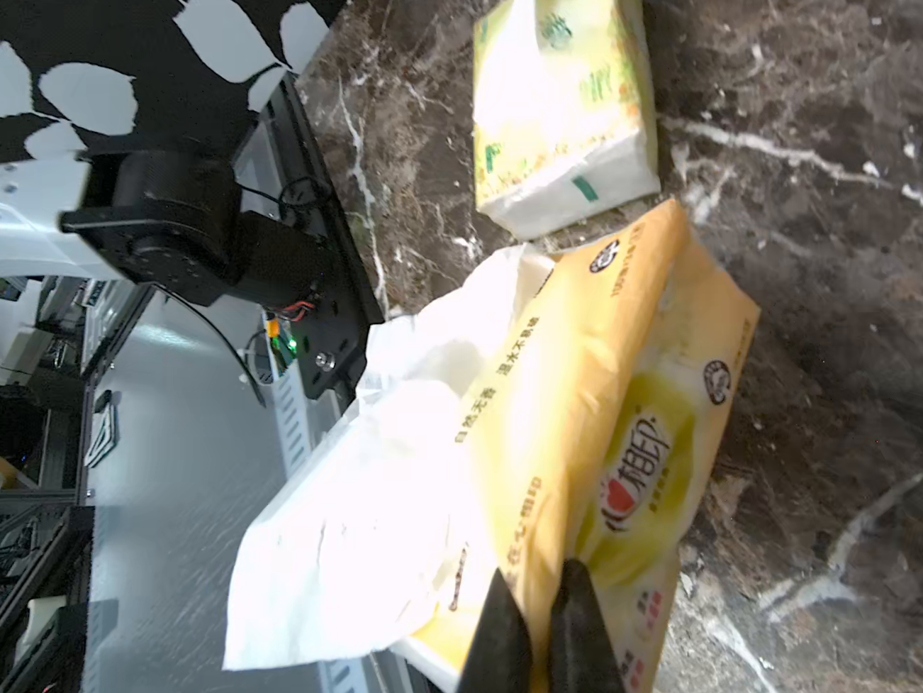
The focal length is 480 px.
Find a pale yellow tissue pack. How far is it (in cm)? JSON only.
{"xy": [594, 414], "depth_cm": 8.9}
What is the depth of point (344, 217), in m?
0.41
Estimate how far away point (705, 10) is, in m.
0.25
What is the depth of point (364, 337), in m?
0.35
